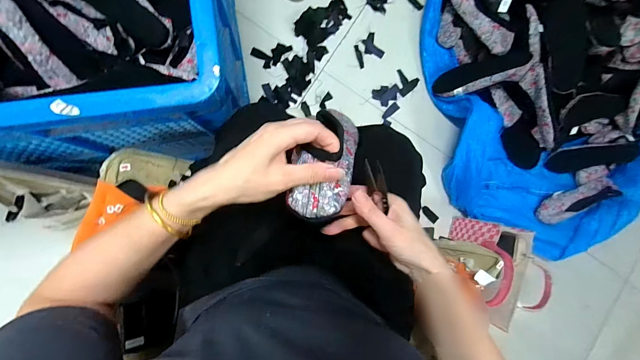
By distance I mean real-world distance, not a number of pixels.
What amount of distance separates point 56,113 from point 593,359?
1553 mm

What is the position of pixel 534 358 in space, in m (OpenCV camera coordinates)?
(0.804, 0.669, 1.118)

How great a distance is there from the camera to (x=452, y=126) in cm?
90.3

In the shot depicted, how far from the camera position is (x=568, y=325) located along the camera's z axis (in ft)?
3.46

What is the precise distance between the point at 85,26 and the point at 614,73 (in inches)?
54.45

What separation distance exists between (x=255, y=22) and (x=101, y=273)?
81.0 centimetres

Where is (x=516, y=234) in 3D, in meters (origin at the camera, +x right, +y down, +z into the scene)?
(0.508, 0.139, 0.769)

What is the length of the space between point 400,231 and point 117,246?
0.29 meters

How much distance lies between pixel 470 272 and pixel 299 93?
646mm

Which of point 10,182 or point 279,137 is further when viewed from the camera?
point 10,182

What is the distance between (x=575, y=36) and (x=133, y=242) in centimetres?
112.4

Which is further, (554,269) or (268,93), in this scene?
(554,269)

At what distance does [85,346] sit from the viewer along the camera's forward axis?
0.781ft

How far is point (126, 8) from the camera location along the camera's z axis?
618 millimetres

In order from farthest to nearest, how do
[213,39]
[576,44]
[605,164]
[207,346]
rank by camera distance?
[605,164] > [576,44] > [213,39] > [207,346]

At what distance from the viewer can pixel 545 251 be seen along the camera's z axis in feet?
3.05

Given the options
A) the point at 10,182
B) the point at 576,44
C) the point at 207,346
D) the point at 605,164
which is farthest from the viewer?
the point at 605,164

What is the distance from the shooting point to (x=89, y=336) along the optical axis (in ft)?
0.80

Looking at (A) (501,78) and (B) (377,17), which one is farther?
(B) (377,17)

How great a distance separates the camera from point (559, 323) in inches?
42.16

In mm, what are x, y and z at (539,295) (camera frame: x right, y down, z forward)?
(619, 325, 838)

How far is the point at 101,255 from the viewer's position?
0.30 metres

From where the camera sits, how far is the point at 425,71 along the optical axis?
3.045 feet
